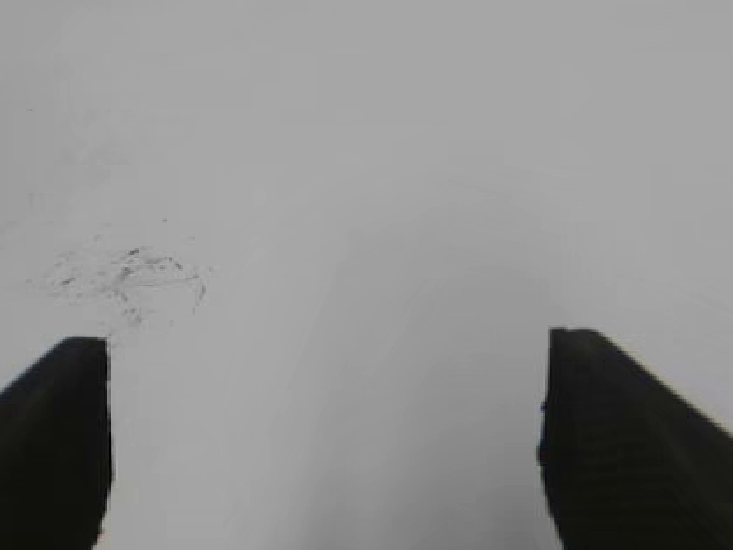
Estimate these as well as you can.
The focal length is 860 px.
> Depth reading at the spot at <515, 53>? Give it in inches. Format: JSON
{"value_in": 19}
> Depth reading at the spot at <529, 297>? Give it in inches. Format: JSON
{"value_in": 16}
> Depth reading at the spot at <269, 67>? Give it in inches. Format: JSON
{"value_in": 19}
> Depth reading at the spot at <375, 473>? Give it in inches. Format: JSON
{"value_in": 14}
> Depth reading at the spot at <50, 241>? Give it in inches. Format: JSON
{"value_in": 16}
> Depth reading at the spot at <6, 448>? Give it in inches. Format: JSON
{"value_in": 3}
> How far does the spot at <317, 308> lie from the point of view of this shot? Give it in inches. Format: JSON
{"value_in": 16}
